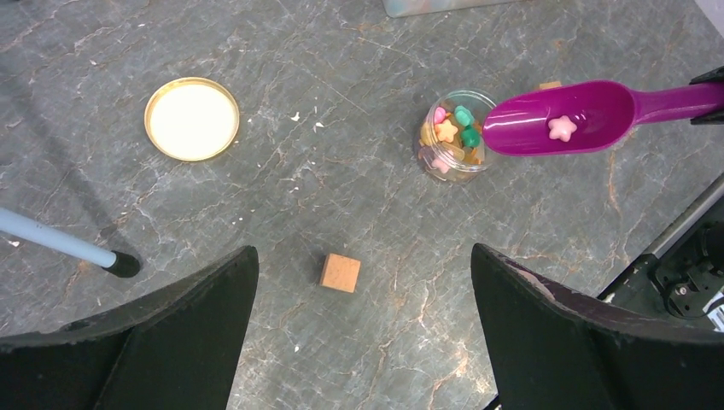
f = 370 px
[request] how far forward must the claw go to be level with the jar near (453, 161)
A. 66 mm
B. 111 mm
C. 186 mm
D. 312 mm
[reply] C
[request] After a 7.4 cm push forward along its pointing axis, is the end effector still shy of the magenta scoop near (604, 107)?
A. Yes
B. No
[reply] A
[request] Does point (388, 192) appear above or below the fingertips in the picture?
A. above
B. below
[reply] A
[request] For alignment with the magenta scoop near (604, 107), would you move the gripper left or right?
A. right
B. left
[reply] A
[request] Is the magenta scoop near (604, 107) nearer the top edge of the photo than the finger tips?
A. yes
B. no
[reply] A
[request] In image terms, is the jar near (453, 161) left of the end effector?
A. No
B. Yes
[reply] A
